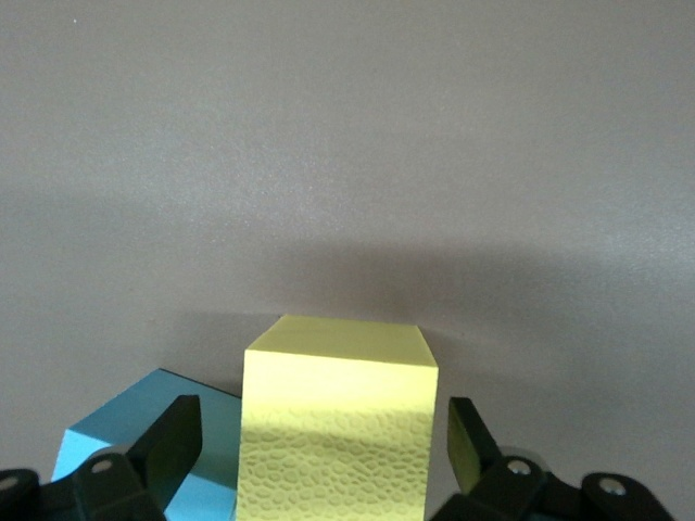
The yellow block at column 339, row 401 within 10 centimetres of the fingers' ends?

Yes.

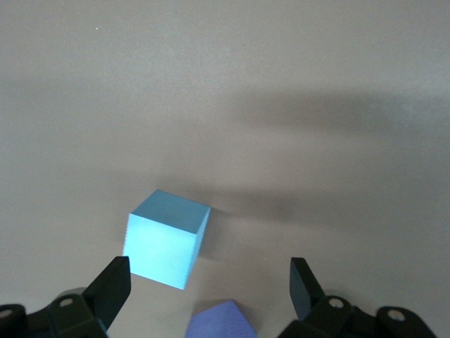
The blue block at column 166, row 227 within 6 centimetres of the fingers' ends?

No.

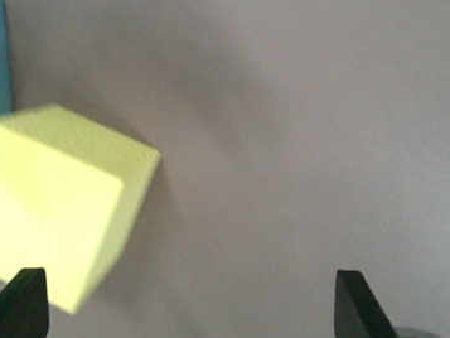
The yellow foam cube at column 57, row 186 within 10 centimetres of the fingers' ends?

Yes.

